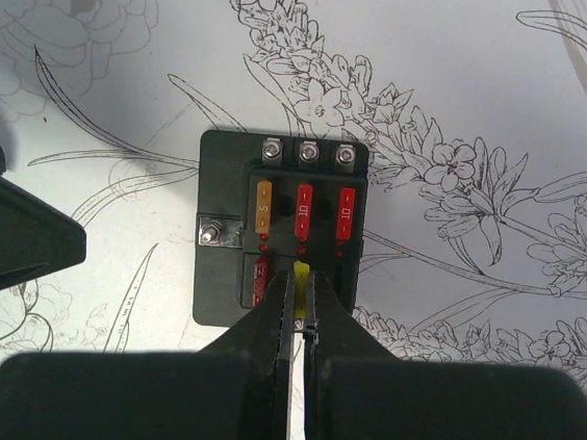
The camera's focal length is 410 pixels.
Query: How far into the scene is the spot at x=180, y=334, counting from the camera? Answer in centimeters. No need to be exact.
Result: 19 centimeters
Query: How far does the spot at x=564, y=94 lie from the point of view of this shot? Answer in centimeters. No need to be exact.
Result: 17 centimeters
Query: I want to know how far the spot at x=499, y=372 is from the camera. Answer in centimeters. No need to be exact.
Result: 3 centimeters
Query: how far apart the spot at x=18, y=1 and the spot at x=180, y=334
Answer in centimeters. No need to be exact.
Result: 15 centimeters
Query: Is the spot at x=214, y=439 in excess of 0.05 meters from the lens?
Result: no
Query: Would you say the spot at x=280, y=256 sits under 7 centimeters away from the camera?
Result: no
